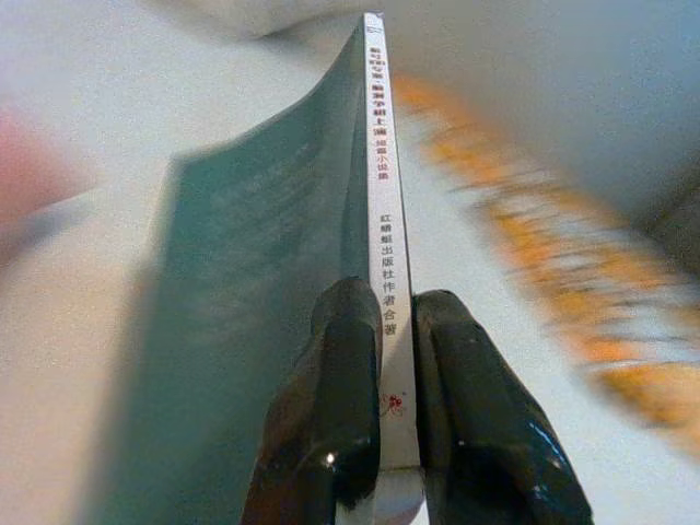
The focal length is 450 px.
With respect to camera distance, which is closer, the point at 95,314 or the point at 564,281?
the point at 95,314

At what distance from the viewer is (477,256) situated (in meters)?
0.613

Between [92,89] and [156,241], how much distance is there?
0.791 feet

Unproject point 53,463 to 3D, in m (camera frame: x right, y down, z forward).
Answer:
(-0.137, 0.089, 0.201)

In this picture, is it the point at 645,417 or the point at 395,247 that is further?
the point at 645,417

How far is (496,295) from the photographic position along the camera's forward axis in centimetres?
55.5

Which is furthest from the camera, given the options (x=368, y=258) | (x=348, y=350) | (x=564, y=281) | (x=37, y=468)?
(x=564, y=281)

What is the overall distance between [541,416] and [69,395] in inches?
9.46

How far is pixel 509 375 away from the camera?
2.67 inches

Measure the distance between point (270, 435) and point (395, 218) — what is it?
0.201 ft

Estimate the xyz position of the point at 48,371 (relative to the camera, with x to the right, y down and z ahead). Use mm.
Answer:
(-159, 54, 230)

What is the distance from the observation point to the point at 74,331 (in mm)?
253

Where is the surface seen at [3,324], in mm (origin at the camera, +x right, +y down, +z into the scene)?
(-188, 31, 237)

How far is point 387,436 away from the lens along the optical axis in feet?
0.242

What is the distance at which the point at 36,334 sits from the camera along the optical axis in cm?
24.1

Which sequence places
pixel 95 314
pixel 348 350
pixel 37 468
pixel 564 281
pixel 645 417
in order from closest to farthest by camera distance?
pixel 348 350, pixel 37 468, pixel 95 314, pixel 645 417, pixel 564 281

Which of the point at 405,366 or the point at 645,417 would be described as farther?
the point at 645,417

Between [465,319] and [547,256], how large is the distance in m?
0.708

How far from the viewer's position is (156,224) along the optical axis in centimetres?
33.0

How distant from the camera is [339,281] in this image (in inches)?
3.58

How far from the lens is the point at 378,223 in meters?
0.107

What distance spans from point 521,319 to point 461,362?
20.06 inches

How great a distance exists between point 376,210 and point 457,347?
0.048m
